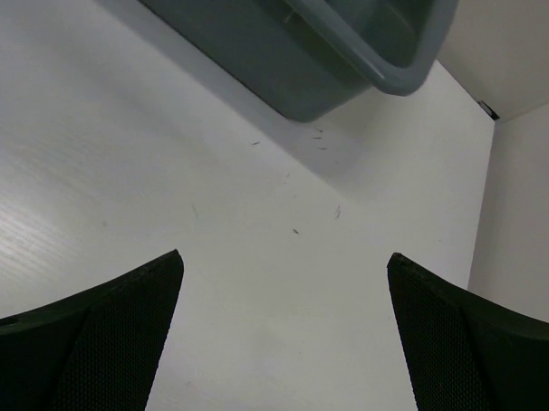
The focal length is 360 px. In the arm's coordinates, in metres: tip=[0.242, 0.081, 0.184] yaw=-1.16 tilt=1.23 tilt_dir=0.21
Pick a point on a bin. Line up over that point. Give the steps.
Bin: pixel (308, 62)
Spot straight below the gripper: (189, 292)
Gap right in the image ≈ 0.059 m
Gap up in the image ≈ 0.185 m
Image right, in the arm's axes = (cos(yaw), sin(yaw)) = (cos(-1.16), sin(-1.16)) = (0.399, -0.917)
Image up, in the arm's axes = (-sin(yaw), cos(yaw)) = (0.917, 0.399)
Move = gap right × image right + gap up × image up = 0.059 × (0.399, -0.917) + 0.185 × (0.917, 0.399) = (0.193, 0.020) m
Target = tip + move = (0.242, 0.081) + (0.193, 0.020) = (0.435, 0.101) m
Distance to move = √(0.193² + 0.020²) = 0.194 m
Lined up already (within 0.02 m)? 0.194 ≥ 0.02, so no
